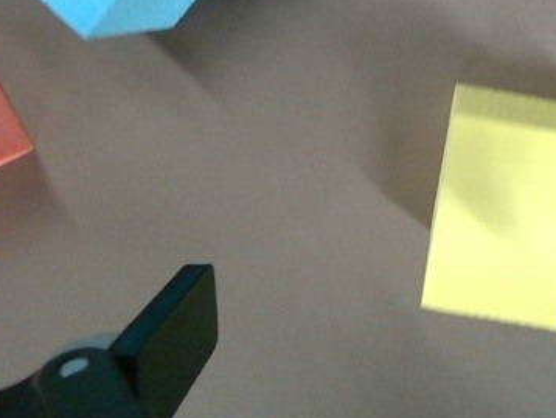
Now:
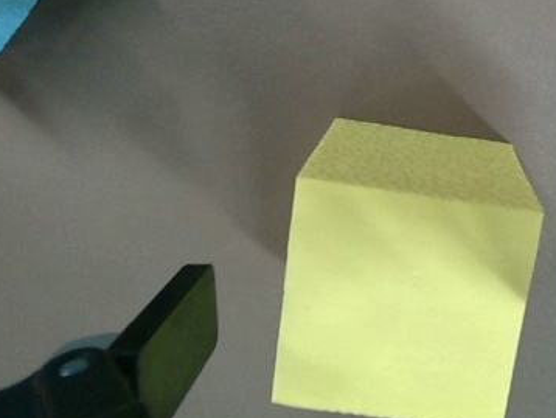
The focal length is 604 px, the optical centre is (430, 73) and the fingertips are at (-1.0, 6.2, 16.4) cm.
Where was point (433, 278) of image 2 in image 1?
out of view
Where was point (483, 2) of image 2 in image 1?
out of view
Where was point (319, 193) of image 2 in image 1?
[468, 127]
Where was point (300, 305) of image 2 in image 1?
[450, 219]
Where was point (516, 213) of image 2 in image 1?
out of view
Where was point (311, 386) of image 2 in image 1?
[454, 290]
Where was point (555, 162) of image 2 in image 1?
out of view
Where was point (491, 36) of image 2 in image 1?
out of view
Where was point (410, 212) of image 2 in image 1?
[542, 145]
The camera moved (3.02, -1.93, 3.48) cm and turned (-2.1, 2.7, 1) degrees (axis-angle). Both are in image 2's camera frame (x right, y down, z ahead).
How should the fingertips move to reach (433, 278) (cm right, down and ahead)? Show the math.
Match in image 1: out of view, so can't triangulate
Depth by eye ≈ 14.8 cm
Right of the camera = (x - centre x) * depth / focal length = (433 - 430) * 14.8 / 604 = 0.1 cm
Down from the camera = (y - centre y) * depth / focal length = (278 - 73) * 14.8 / 604 = 5.0 cm
Offset = (right, down, depth) - fingertips = (0.1, 5.0, 14.8) - (-1.0, 6.2, 16.4) = (1.1, -1.2, -1.6) cm
Between the fingers? maybe
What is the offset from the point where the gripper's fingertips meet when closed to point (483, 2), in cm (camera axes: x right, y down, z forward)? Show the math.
Match in image 1: out of view, so can't triangulate
Depth by eye ≈ 19.7 cm
Right of the camera = (x - centre x) * depth / focal length = (483 - 430) * 19.7 / 604 = 1.7 cm
Down from the camera = (y - centre y) * depth / focal length = (2 - 73) * 19.7 / 604 = -2.3 cm
Offset = (right, down, depth) - fingertips = (1.7, -2.3, 19.7) - (-1.0, 6.2, 16.4) = (2.7, -8.5, 3.3) cm
Between the fingers? no
